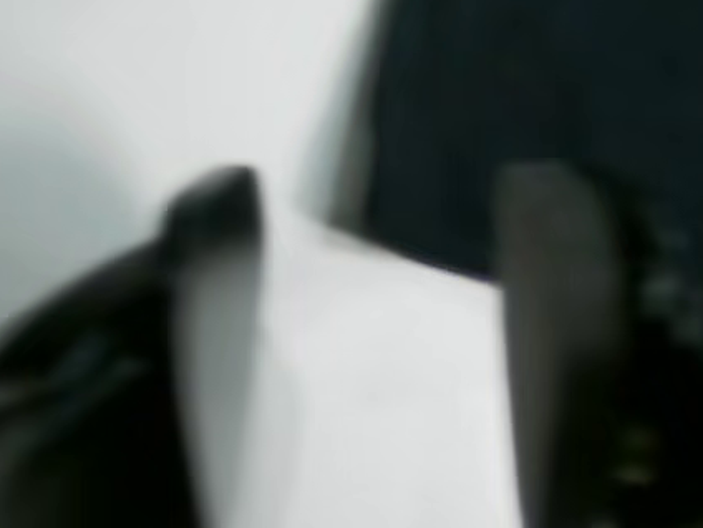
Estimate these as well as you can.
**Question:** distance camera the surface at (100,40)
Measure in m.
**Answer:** 0.165 m.

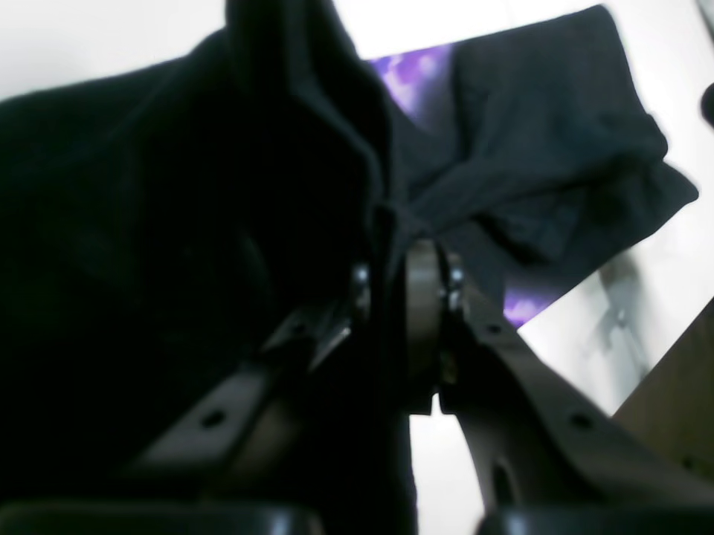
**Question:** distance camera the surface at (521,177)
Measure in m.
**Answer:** 0.245 m.

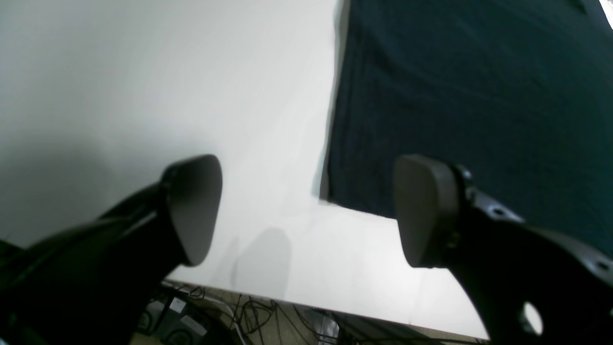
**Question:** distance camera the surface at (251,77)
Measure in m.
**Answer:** 0.212 m.

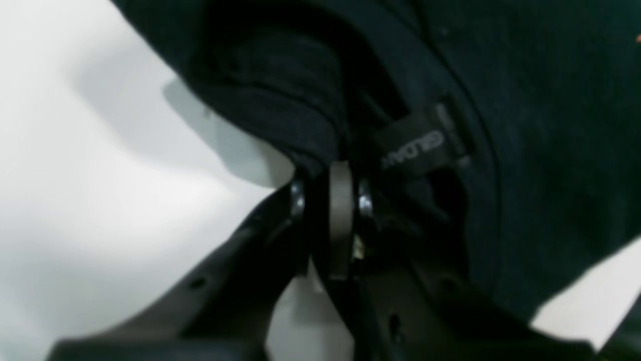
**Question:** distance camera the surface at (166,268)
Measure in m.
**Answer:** 0.131 m.

